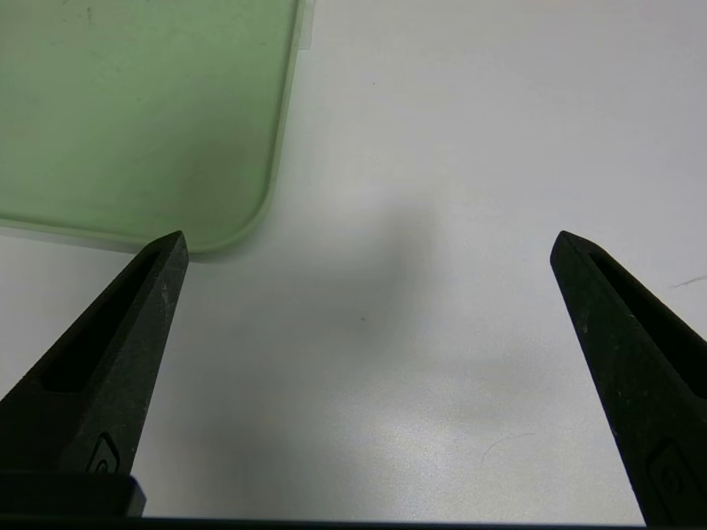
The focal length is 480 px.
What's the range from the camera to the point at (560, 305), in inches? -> About 8.9 in.
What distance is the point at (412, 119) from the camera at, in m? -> About 0.236 m.
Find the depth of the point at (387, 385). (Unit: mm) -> About 218 mm.
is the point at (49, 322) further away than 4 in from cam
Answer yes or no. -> Yes.
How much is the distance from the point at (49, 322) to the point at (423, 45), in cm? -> About 22.5 cm.
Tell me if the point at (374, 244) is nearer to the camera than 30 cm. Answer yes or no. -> Yes.
